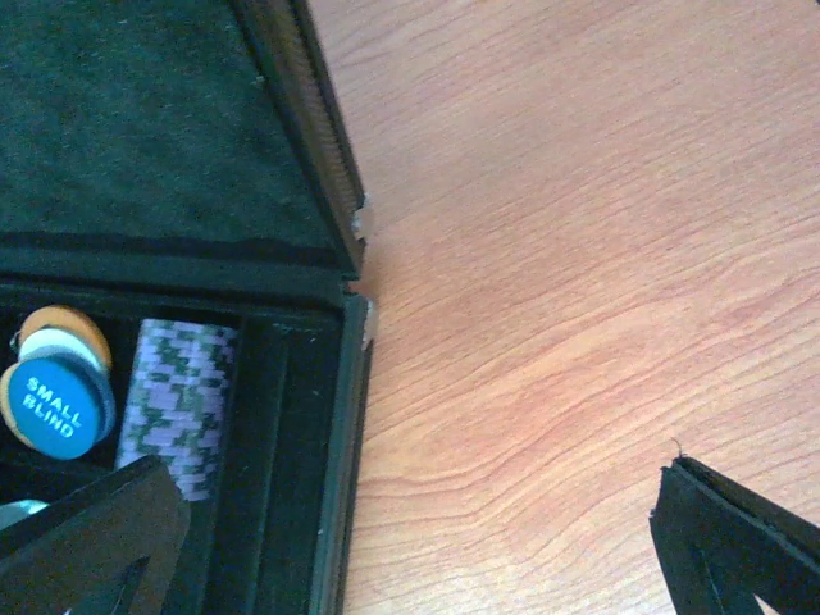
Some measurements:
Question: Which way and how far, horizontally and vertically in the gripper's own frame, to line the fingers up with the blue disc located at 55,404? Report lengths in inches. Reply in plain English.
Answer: You'd move 6.4 inches to the left and 2.5 inches down.

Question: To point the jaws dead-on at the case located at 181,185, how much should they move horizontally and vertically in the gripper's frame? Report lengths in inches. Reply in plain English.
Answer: To center the case located at 181,185 on the tool axis, the gripper moves 3.4 inches to the left and 1.3 inches up.

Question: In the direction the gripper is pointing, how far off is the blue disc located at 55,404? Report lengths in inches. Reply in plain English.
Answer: That'd be 4.2 inches.

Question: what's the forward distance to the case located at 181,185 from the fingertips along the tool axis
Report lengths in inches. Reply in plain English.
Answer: I'd say 4.4 inches.

